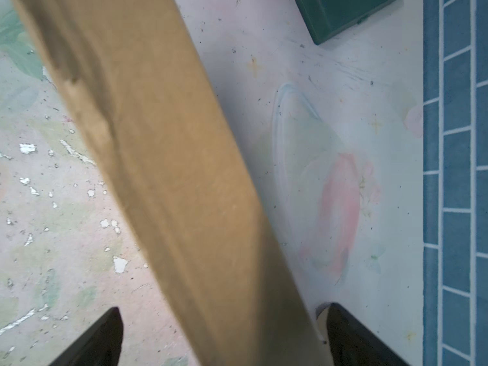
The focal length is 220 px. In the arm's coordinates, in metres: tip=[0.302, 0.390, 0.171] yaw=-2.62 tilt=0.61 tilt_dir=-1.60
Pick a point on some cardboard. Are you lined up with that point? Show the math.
Cardboard: pixel (113, 42)
Going straight down, the gripper lands at: (170, 246)
Error right in the image ≈ -0.041 m
Error up in the image ≈ 0.095 m
Image right, in the arm's axes = (cos(yaw), sin(yaw)) = (cos(-2.62), sin(-2.62)) = (-0.867, -0.498)
Image up, in the arm's axes = (-sin(yaw), cos(yaw)) = (0.498, -0.867)
Move = error right × image right + error up × image up = -0.041 × (-0.867, -0.498) + 0.095 × (0.498, -0.867) = (0.083, -0.062) m
Target = tip + move = (0.302, 0.390) + (0.083, -0.062) = (0.385, 0.328) m
Length of the move = √(0.083² + (-0.062)²) = 0.104 m
Lined up (within 0.02 m)? 0.104 ≥ 0.02, so no
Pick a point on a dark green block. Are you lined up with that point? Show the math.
Dark green block: pixel (333, 9)
Going straight down, the gripper lands at: (170, 246)
Error right in the image ≈ 0.203 m
Error up in the image ≈ 0.281 m
Image right, in the arm's axes = (cos(yaw), sin(yaw)) = (cos(-2.62), sin(-2.62)) = (-0.867, -0.498)
Image up, in the arm's axes = (-sin(yaw), cos(yaw)) = (0.498, -0.867)
Move = error right × image right + error up × image up = 0.203 × (-0.867, -0.498) + 0.281 × (0.498, -0.867) = (-0.036, -0.345) m
Target = tip + move = (0.302, 0.390) + (-0.036, -0.345) = (0.266, 0.045) m
Length of the move = √((-0.036)² + (-0.345)²) = 0.347 m
Lined up (within 0.02 m)? 0.347 ≥ 0.02, so no
